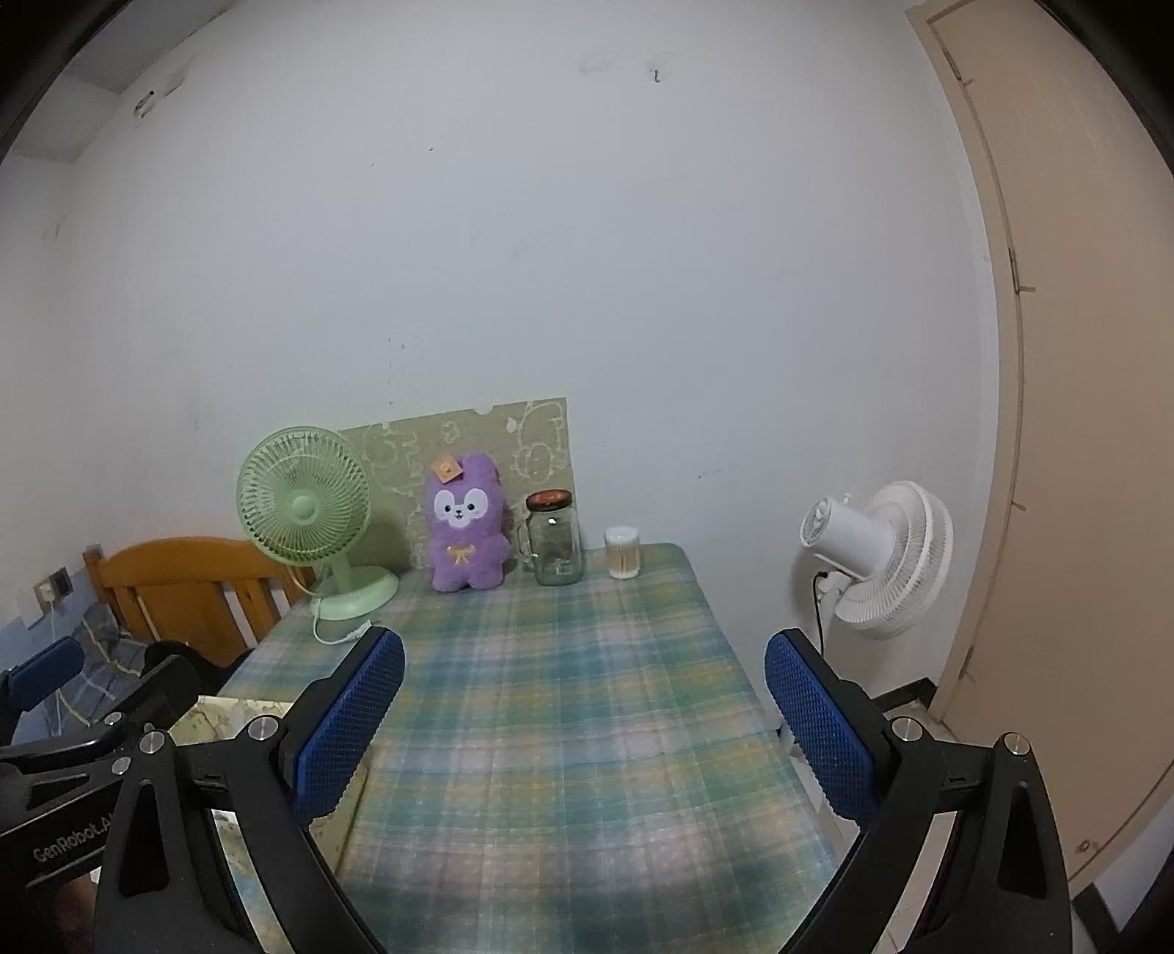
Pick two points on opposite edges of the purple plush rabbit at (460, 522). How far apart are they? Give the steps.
Physical size: about 11.9 cm
Edge pixels: (431, 526), (503, 518)
Apparent size = sqrt((503 - 431)^2 + (526 - 518)^2) = 72 px
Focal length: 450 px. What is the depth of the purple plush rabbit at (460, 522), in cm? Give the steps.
Distance from the camera = focal length * physical size / apparent size = 450 * 11.9 / 72 = 74.4 cm
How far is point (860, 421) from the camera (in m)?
0.773
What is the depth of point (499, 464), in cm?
76.7
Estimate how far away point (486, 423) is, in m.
0.743
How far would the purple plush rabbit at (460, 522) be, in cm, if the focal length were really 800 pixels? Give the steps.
Distance from the camera = focal length * physical size / apparent size = 800 * 11.9 / 72 = 132.2 cm
